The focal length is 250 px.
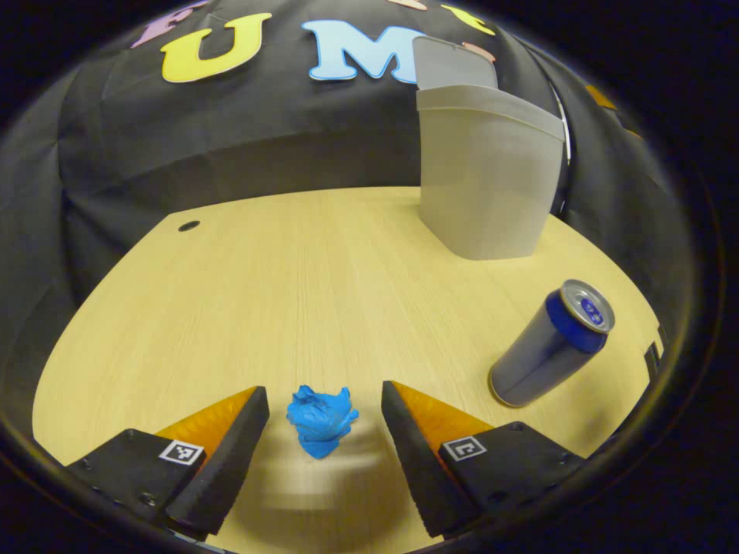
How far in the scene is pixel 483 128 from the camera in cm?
22.9

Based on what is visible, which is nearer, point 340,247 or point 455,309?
point 455,309

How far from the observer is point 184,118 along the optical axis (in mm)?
380

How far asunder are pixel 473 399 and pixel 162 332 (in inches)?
13.39

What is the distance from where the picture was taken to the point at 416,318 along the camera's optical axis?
25.9 cm

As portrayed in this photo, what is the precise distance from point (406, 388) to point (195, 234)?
0.51 metres

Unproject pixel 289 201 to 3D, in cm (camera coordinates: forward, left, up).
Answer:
(56.7, 19.2, 21.9)

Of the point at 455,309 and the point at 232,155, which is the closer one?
the point at 455,309

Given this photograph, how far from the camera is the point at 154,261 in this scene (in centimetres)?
32.5

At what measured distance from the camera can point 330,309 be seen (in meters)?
0.26

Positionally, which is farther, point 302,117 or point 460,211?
point 302,117

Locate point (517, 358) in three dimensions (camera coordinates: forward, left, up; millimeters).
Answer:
(161, -122, -70)

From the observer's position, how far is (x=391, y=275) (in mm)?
321

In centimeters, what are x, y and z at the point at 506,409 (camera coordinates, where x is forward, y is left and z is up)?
(16.6, -13.3, -13.0)

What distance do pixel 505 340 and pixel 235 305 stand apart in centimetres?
31.2

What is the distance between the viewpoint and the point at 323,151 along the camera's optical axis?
0.58m

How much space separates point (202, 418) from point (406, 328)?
8.02 inches

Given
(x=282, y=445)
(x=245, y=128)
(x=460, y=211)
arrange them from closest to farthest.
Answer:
(x=282, y=445) < (x=460, y=211) < (x=245, y=128)

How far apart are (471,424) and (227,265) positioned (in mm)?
364

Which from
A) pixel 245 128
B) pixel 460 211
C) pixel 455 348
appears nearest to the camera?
pixel 455 348

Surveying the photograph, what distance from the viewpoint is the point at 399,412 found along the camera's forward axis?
0.11 meters

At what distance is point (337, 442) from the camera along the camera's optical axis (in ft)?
0.44

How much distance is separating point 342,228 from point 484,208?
0.24 meters
